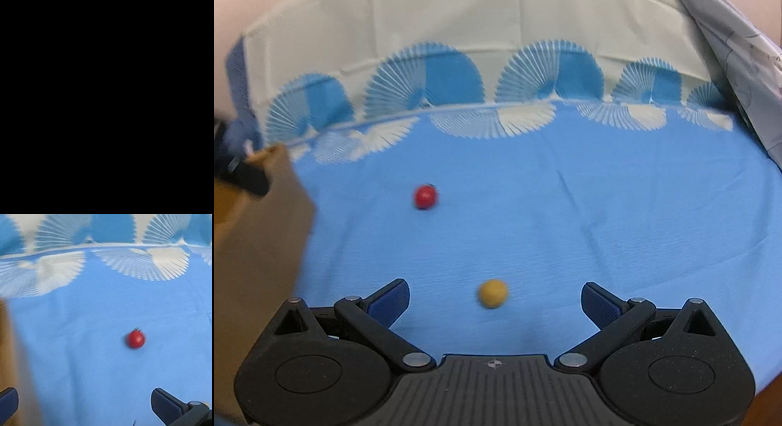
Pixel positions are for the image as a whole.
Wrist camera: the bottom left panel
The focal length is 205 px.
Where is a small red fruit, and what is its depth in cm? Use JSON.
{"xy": [134, 338], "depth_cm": 34.1}
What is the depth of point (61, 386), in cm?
31.9
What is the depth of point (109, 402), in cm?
30.2
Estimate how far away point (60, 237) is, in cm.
46.5
